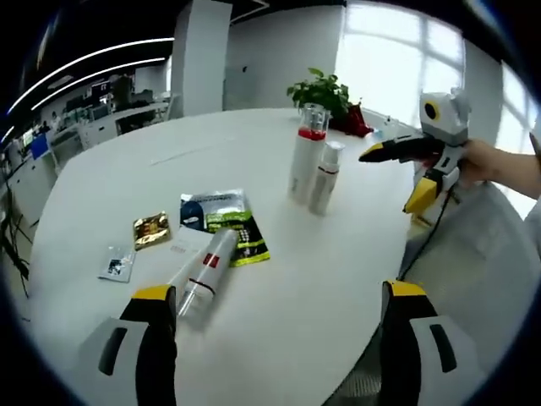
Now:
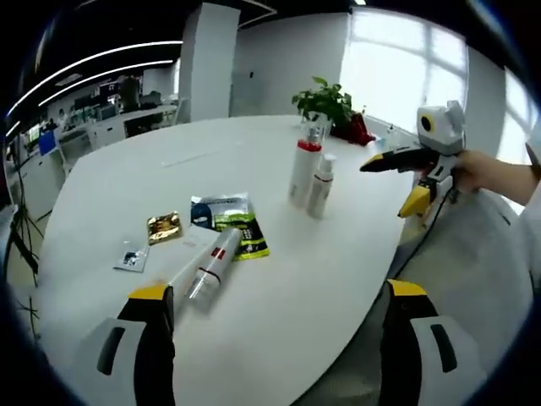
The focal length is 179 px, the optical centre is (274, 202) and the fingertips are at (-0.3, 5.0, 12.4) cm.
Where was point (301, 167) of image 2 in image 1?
[303, 157]
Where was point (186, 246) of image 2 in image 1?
[175, 252]
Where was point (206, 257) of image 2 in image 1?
[197, 265]
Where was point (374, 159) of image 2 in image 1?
[373, 149]
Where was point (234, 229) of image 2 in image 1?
[229, 230]
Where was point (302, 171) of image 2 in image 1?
[304, 162]
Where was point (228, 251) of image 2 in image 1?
[222, 257]
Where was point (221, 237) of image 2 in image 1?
[214, 240]
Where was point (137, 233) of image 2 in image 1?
[122, 237]
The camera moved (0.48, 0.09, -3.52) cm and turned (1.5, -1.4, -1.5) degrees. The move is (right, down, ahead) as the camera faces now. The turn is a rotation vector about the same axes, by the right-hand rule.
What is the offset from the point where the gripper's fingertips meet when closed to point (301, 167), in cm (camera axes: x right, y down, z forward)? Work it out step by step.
Same point in image 1: (303, 157)
Lens distortion: small
Without the rotation = (303, 157) rotated by (-1.5, 1.4, 1.5) degrees = (308, 163)
Disparity in x = 308 - 301 = 7 px, too small to triangulate
Estimated depth ≈ 31.9 cm
Right of the camera ≈ 4.9 cm
Down from the camera ≈ -6.5 cm
From the fingertips = (right, down, depth) - fingertips = (4.9, -6.5, 31.9) - (-0.3, 5.0, 12.4) = (5.2, -11.5, 19.5) cm
Would closing now pinch that exact spot? no
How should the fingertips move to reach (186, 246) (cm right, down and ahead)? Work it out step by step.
Same point in image 1: (175, 252)
Lens distortion: too large to triangulate
Estimated depth ≈ 23.8 cm
Right of the camera ≈ -13.0 cm
Down from the camera ≈ 6.6 cm
From the fingertips = (right, down, depth) - fingertips = (-13.0, 6.6, 23.8) - (-0.3, 5.0, 12.4) = (-12.7, 1.6, 11.4) cm
Would closing now pinch that exact spot? no
